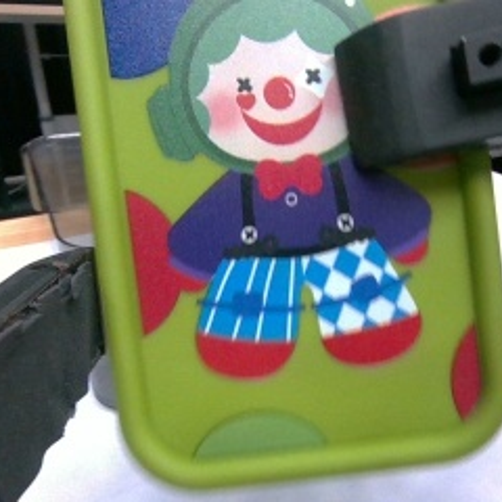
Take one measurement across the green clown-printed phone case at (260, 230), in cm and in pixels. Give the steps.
Actual span ≈ 7.4 cm
Edge pixels: (97, 249), (492, 204)
Span in pixels = sqrt((492 - 97)^2 + (249 - 204)^2) = 398 px
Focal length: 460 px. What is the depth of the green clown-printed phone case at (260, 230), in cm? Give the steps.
Depth = focal length * actual span / span in pixels = 460 * 7.4 / 398 = 8.6 cm
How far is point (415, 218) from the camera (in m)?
0.085
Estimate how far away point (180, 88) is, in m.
0.081
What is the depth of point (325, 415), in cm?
8.8
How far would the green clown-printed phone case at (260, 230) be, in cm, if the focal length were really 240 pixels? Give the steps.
Depth = focal length * actual span / span in pixels = 240 * 7.4 / 398 = 4.5 cm
